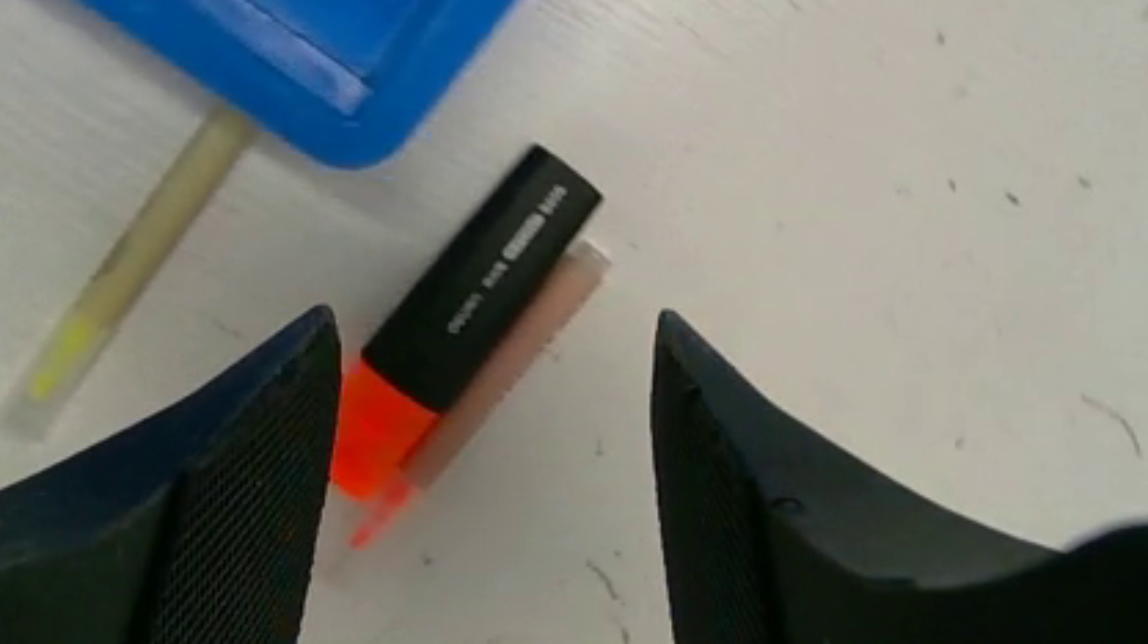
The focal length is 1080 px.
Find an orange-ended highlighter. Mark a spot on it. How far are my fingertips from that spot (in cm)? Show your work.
Where the fingertips would meet: pixel (491, 334), depth ~ 14.9 cm
Orange-ended highlighter: pixel (461, 309), depth ~ 28.0 cm
Ahead = object depth - fingertip depth = 28.0 - 14.9 = 13.1 cm
Right of the fingertips ~ -1.3 cm
Down from the fingertips ~ 0.8 cm
Straight-line distance = sqrt(ahead**2 + right**2 + down**2) = sqrt(13.1**2 + (-1.3)**2 + 0.8**2) = 13.2 cm
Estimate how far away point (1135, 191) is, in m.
0.311
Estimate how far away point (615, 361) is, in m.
0.303
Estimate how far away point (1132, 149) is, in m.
0.309
